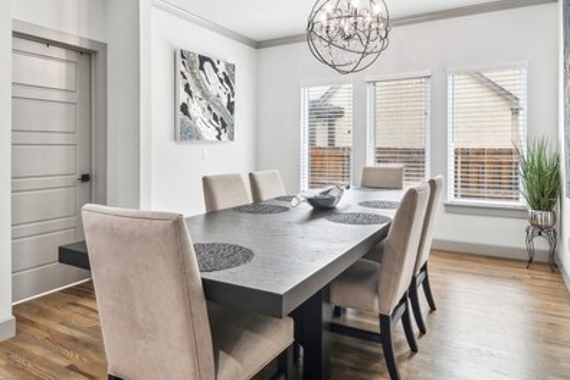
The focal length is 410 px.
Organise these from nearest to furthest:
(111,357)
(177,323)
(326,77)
1. (177,323)
2. (111,357)
3. (326,77)

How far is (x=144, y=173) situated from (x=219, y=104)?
171 centimetres

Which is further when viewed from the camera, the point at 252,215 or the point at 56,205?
the point at 56,205

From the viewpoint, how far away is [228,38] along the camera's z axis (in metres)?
4.95

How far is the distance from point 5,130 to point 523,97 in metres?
4.37

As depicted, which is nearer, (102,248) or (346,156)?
(102,248)

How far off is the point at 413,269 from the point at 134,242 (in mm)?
1658

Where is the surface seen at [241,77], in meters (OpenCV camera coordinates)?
(-0.58, -1.49, 5.23)

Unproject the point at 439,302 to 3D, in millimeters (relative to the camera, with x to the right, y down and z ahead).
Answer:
(1117, 800, 3088)

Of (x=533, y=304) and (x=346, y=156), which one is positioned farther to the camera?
(x=346, y=156)

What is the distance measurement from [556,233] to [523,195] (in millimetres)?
432

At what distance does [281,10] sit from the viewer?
168 inches

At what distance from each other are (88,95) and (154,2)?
3.95ft

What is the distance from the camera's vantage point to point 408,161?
184 inches

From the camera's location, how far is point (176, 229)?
115cm

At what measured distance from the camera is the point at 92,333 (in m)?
2.61

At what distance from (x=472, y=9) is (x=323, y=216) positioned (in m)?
3.12

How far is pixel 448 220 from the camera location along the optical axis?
4.45 meters

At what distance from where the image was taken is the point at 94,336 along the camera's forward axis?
8.45ft

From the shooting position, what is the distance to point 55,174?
321 centimetres

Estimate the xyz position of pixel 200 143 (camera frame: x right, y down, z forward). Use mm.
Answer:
(-950, -541, 4583)

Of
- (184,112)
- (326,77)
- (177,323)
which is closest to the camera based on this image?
(177,323)

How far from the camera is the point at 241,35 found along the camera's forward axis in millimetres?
5118
